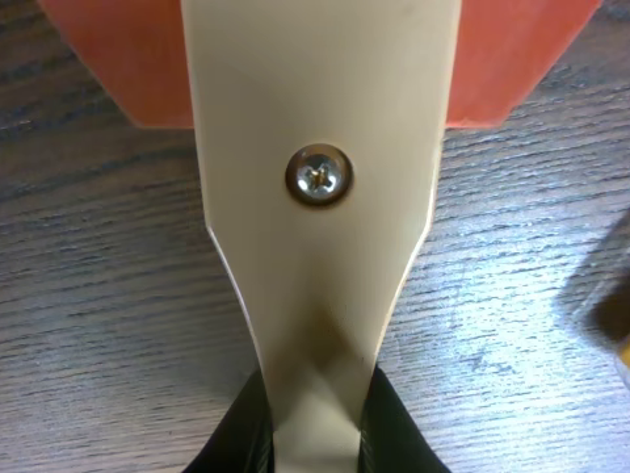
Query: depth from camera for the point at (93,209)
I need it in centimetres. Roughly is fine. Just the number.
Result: 8
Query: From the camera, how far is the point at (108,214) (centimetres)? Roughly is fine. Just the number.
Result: 8
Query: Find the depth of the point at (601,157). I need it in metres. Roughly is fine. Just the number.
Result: 0.08
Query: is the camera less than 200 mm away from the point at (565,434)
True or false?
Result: True
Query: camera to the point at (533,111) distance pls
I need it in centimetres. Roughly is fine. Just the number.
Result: 7
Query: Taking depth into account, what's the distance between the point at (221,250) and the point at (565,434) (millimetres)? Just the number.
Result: 98
